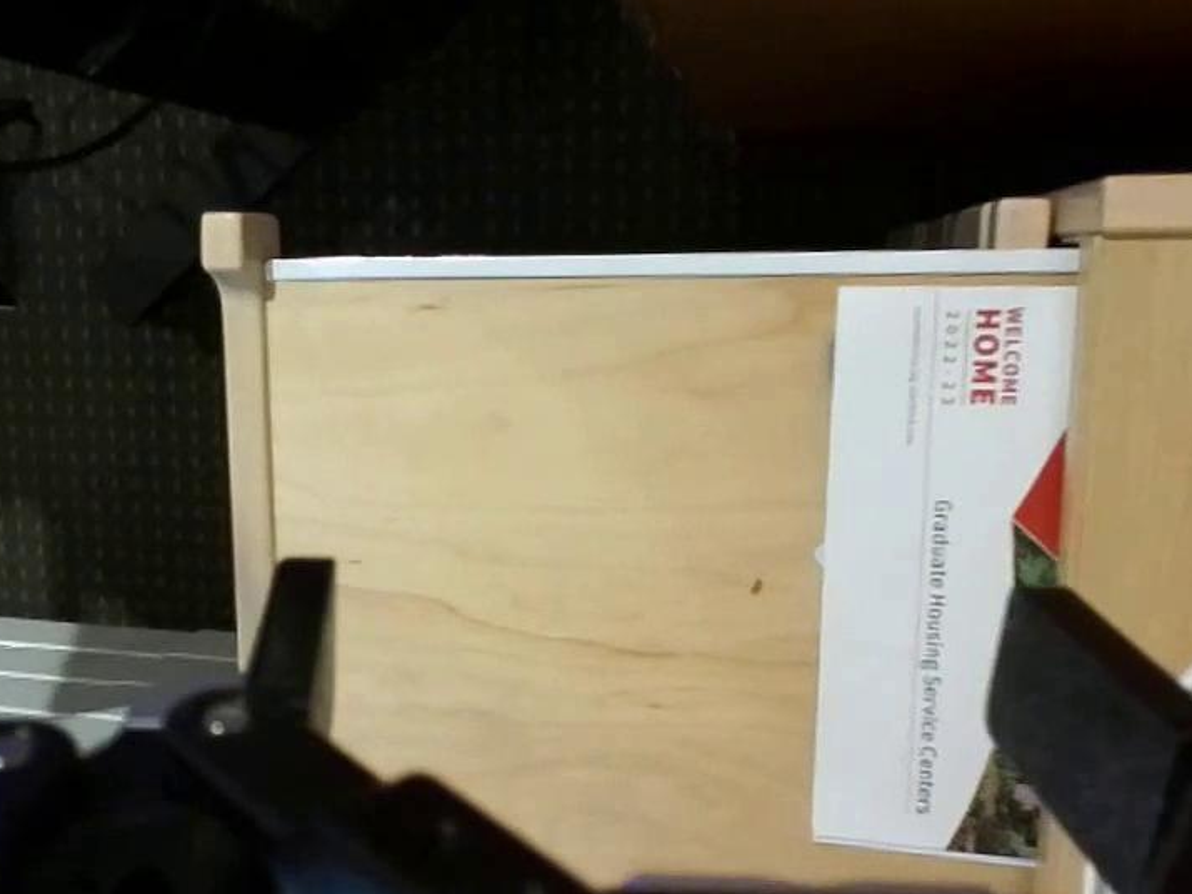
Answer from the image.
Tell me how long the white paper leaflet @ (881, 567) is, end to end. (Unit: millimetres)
My estimate is 218 mm.
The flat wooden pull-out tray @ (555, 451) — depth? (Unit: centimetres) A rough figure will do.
Roughly 50 cm.
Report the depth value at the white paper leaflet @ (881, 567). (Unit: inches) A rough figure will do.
Somewhere near 18 in.
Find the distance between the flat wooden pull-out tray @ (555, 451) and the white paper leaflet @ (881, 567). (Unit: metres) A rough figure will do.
0.13 m
